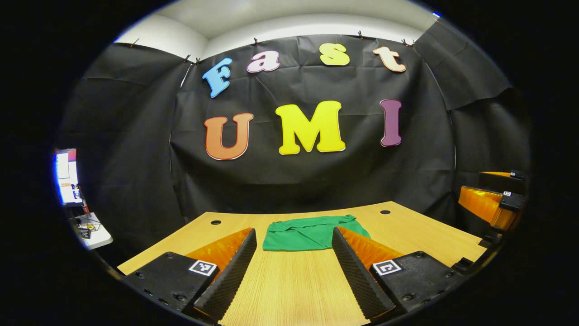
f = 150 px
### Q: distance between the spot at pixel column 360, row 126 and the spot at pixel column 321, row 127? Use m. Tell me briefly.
Around 0.21 meters.

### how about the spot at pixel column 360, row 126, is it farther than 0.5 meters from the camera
Yep.

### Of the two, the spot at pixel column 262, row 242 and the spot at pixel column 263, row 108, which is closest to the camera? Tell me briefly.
The spot at pixel column 262, row 242, it seems.

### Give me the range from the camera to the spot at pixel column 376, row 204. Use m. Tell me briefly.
Roughly 0.68 meters.

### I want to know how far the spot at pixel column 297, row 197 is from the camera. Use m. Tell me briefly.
The spot at pixel column 297, row 197 sits about 0.76 meters away.

